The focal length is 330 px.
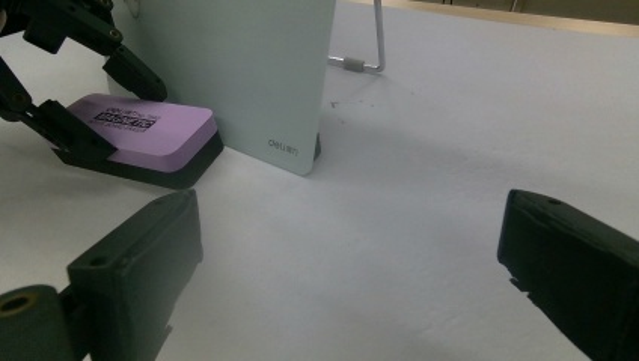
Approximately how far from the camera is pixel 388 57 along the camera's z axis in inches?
11.76

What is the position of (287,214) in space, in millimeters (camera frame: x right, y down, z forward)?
(-17, 18, 175)

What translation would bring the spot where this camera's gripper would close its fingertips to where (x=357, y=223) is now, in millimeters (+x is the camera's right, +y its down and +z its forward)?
(11, 16, 55)

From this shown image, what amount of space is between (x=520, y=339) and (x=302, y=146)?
0.134m

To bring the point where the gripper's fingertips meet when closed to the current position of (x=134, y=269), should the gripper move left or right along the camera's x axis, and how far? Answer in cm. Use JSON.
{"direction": "left", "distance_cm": 4.2}

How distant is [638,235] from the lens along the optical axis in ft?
0.494

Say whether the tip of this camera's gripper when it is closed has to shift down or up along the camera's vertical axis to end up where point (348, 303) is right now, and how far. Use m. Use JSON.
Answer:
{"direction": "down", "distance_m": 0.045}

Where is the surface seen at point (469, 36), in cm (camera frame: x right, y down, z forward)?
(14.8, -14.1, 32.0)

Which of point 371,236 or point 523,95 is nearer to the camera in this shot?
point 371,236

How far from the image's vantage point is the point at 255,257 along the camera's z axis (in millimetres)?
157

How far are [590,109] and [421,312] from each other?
0.650 feet

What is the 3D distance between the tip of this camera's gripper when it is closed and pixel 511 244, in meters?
0.051

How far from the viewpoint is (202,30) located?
200 mm

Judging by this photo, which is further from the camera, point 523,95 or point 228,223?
point 523,95

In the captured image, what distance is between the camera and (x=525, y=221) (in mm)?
82

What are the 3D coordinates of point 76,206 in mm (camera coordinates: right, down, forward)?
(-142, 16, 190)

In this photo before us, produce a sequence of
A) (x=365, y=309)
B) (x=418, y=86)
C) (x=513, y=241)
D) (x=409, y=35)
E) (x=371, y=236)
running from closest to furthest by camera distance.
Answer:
(x=513, y=241), (x=365, y=309), (x=371, y=236), (x=418, y=86), (x=409, y=35)

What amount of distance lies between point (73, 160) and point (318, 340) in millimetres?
196

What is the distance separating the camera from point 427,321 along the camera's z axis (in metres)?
0.130

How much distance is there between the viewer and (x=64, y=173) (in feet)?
0.697

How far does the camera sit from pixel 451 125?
0.220m

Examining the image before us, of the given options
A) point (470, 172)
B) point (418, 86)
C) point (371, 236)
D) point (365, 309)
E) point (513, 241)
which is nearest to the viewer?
point (513, 241)

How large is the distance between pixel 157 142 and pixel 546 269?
7.30 inches

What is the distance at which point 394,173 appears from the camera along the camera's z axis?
0.627 ft

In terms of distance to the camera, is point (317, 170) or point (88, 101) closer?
point (317, 170)

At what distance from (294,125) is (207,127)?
0.055 metres

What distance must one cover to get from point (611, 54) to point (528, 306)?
26.9 cm
